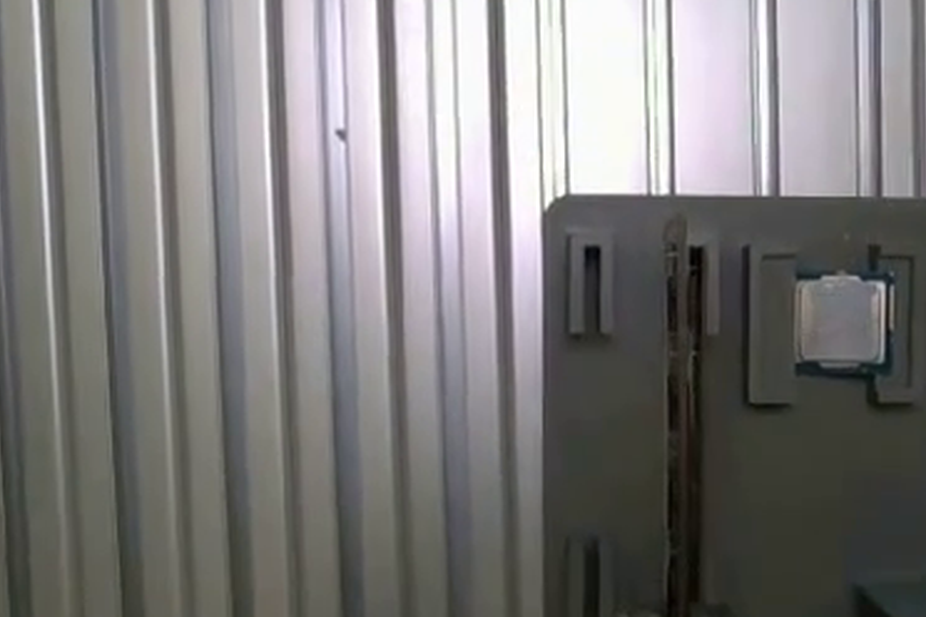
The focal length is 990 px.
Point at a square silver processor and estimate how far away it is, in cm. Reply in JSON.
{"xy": [842, 309], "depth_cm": 34.8}
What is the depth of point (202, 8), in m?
0.34
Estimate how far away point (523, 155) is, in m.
0.35
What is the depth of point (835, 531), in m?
0.36
